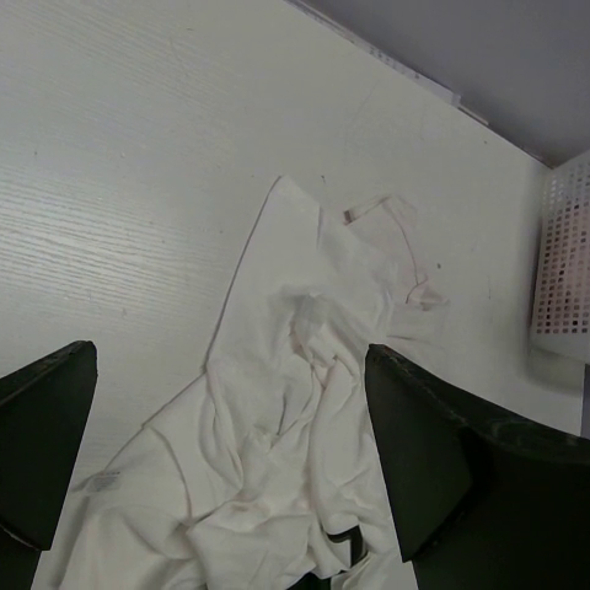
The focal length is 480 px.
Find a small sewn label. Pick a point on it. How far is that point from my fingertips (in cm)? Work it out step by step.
Where the fingertips would meet: pixel (227, 354), depth: about 14.9 cm
Small sewn label: pixel (108, 479), depth: about 39.2 cm
Ahead = object depth - fingertip depth = 39.2 - 14.9 = 24.3 cm
Right of the fingertips: about -10.6 cm
Down from the fingertips: about 13.0 cm
Total distance = sqrt(ahead^2 + right^2 + down^2) = sqrt(24.3^2 + (-10.6)^2 + 13.0^2) = 29.5 cm
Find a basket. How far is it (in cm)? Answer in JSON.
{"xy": [578, 273], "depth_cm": 64.1}
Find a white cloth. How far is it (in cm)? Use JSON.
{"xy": [258, 464], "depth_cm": 43.6}
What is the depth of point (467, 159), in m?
0.647
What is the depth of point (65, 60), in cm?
39.0
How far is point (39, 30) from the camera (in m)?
0.380
